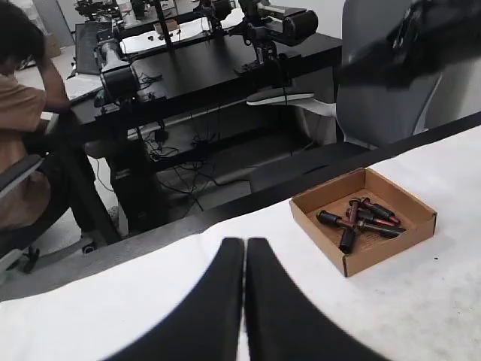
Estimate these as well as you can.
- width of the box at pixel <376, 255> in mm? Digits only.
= 159
